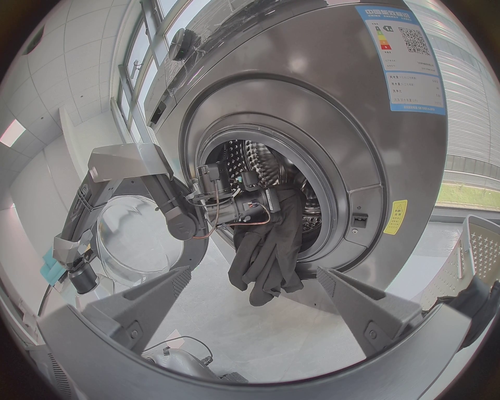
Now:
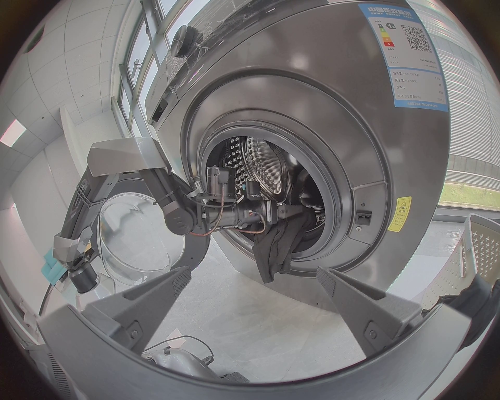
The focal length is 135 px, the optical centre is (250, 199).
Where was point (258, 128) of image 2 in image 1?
[255, 132]
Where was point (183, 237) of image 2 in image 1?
[183, 241]
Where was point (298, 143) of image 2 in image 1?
[294, 147]
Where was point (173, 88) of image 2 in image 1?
[171, 91]
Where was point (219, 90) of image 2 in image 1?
[217, 94]
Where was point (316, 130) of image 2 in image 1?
[312, 134]
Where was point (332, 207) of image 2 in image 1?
[328, 210]
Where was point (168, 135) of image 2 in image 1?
[167, 137]
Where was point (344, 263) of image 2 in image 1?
[341, 265]
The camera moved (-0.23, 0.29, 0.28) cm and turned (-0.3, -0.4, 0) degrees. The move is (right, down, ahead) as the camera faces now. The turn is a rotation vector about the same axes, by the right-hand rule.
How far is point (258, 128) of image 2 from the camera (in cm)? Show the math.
Match in image 1: (255, 132)
Lens distortion: too large to triangulate
Depth by eye ≈ 17.1 cm
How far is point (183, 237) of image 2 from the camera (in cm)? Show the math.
Match in image 1: (183, 241)
Lens distortion: too large to triangulate
Depth by eye ≈ 38.6 cm
